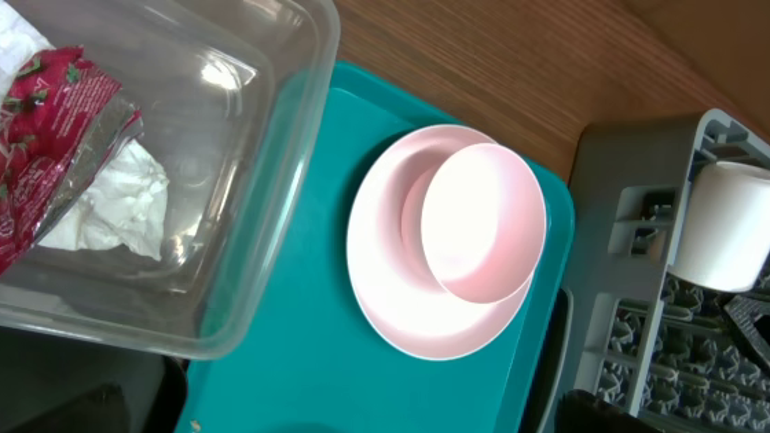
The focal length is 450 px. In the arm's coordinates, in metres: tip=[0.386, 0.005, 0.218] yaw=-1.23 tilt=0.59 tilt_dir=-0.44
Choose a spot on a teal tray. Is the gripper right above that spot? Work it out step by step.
Teal tray: pixel (322, 410)
Going straight down, the gripper lands at: (226, 305)
Offset right in the image: about 0.091 m
Offset up in the image: about -0.103 m
Image right, in the arm's axes = (cos(yaw), sin(yaw)) = (cos(-1.23), sin(-1.23)) = (0.334, -0.942)
Image up, in the arm's axes = (-sin(yaw), cos(yaw)) = (0.942, 0.334)
Move = offset right * image right + offset up * image up = 0.091 * (0.334, -0.942) + (-0.103) * (0.942, 0.334) = (-0.067, -0.120) m
New position = tip + move = (0.386, 0.005) + (-0.067, -0.120) = (0.319, -0.115) m
Length of the move = sqrt((-0.067)^2 + (-0.120)^2) = 0.137 m
Lined up (within 0.02 m)? 0.137 >= 0.02, so no
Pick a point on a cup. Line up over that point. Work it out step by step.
Cup: pixel (734, 204)
Going straight down, the gripper lands at: (226, 305)
Offset right in the image: about 0.376 m
Offset up in the image: about 0.060 m
Image right, in the arm's axes = (cos(yaw), sin(yaw)) = (cos(-1.23), sin(-1.23)) = (0.334, -0.942)
Image up, in the arm's axes = (-sin(yaw), cos(yaw)) = (0.942, 0.334)
Move = offset right * image right + offset up * image up = 0.376 * (0.334, -0.942) + 0.060 * (0.942, 0.334) = (0.182, -0.334) m
New position = tip + move = (0.386, 0.005) + (0.182, -0.334) = (0.568, -0.329) m
Length of the move = sqrt(0.182^2 + (-0.334)^2) = 0.380 m
Lined up before moving (within 0.02 m)? 0.380 >= 0.02, so no
